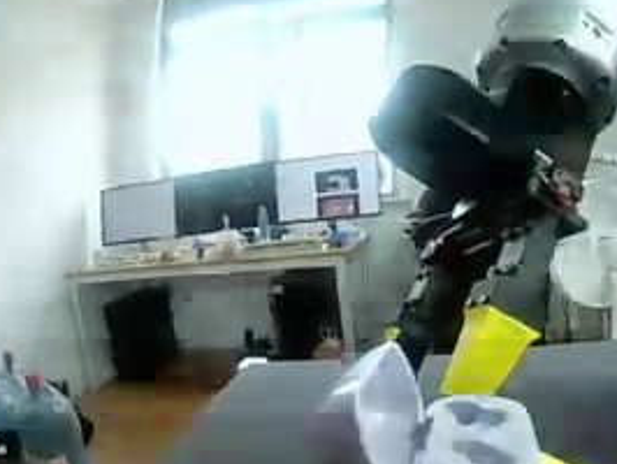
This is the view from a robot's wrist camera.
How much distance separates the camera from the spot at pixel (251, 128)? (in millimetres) Maybe 3084 millimetres.
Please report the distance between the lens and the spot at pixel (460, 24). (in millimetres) Depth: 2636 millimetres.
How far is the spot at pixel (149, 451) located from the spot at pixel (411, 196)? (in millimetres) 1933 millimetres
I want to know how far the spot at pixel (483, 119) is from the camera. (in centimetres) The camera is 22.5 centimetres from the spot at pixel (483, 119).
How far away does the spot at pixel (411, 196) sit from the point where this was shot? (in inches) That's 107.9 inches.
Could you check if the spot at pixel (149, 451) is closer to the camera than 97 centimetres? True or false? False.
